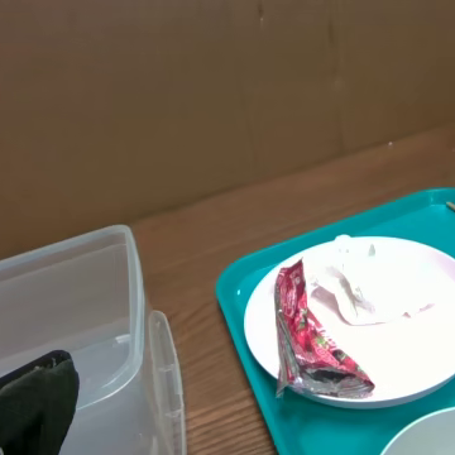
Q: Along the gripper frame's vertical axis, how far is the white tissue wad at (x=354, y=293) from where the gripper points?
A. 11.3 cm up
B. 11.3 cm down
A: B
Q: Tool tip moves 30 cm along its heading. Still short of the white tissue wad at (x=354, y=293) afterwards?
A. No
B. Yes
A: A
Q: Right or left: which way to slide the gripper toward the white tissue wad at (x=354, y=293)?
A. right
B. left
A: A
